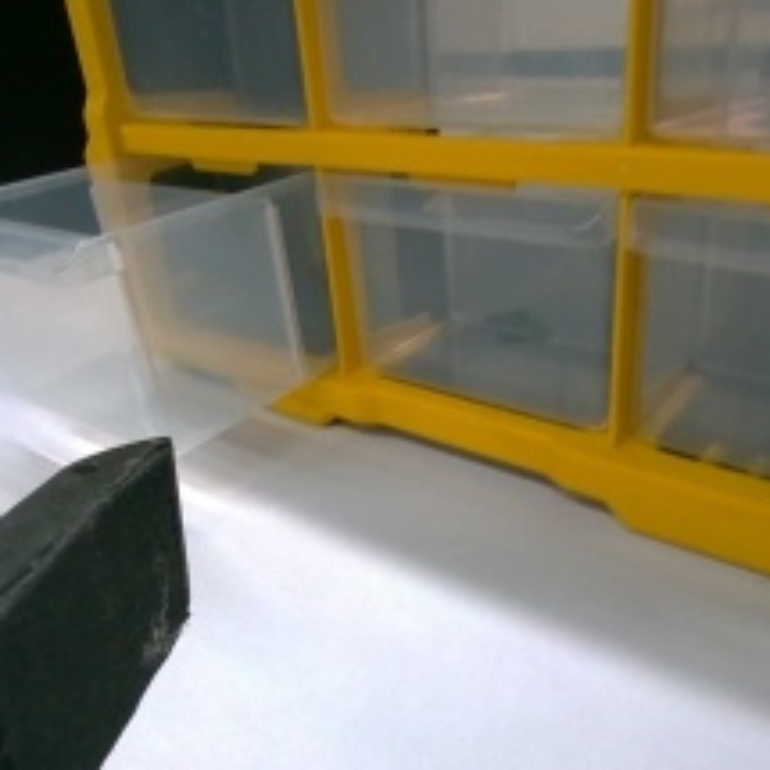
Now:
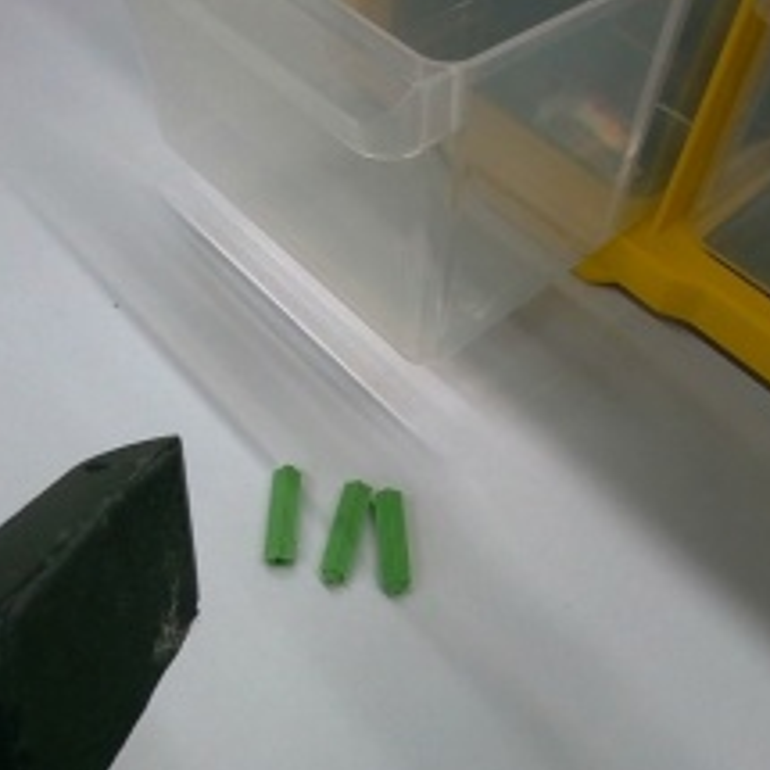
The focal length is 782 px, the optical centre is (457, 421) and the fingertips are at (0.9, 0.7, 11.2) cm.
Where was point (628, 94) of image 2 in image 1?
[260, 275]
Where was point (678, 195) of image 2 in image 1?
[348, 348]
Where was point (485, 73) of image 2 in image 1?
[128, 240]
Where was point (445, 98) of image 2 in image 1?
[104, 251]
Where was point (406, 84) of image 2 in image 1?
[74, 247]
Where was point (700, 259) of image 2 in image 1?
[379, 381]
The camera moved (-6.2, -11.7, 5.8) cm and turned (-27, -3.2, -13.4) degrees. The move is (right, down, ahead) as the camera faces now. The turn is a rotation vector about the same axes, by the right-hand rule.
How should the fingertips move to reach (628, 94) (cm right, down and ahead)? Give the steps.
Same point in image 1: (260, 275)
Lens distortion: small
Without the rotation = (260, 275) rotated by (27, 3.2, 13.4) degrees = (361, -224)
Parallax in y = -224 - 94 = -318 px
Pixels from centre = -224 - 421 = -645 px
Depth = (focal length * move down - pixels from centre * move ahead) / parallax = (782 * (-11.7) - (-645) * 5.8) / (-318) = (-9149.4 - (-3741)) / (-318) = -5408.4 / (-318) = 17.0 cm
Right of the camera = (x - centre x) * depth / focal length = (628 - 457) * 17.0 / 782 = 3.7 cm
Down from the camera = (y - centre y) * depth / focal length = (94 - 421) * 17.0 / 782 = -7.1 cm
From the fingertips = (right, down, depth) - fingertips = (3.7, -7.1, 17.0) - (0.9, 0.7, 11.2) = (2.8, -7.8, 5.8) cm
Between the fingers? no
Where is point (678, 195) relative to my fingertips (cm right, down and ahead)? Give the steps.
Same point in image 1: (348, 348)
Lens distortion: small
Without the rotation = (348, 348) rotated by (27, 3.2, 13.4) degrees = (449, -93)
Parallax in y = -93 - 195 = -288 px
Pixels from centre = -93 - 421 = -514 px
Depth = (focal length * move down - pixels from centre * move ahead) / parallax = (782 * (-11.7) - (-514) * 5.8) / (-288) = (-9149.4 - (-2981.2)) / (-288) = -6168.2 / (-288) = 21.4 cm
Right of the camera = (x - centre x) * depth / focal length = (678 - 457) * 21.4 / 782 = 6.0 cm
Down from the camera = (y - centre y) * depth / focal length = (195 - 421) * 21.4 / 782 = -6.2 cm
From the fingertips = (right, down, depth) - fingertips = (6.0, -6.2, 21.4) - (0.9, 0.7, 11.2) = (5.1, -6.9, 10.2) cm
Between the fingers? no
